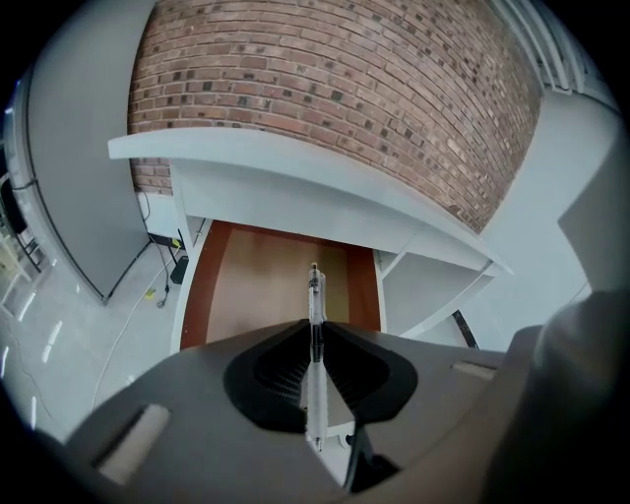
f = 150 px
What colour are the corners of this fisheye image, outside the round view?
Black
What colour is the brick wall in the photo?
The brick wall is reddish-brown.
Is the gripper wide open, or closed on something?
The gripper is closed on a slim, clear object.
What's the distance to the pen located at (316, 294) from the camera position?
~13.0 centimetres.
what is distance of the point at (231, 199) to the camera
~12.9 centimetres.
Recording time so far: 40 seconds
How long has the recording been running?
40 seconds
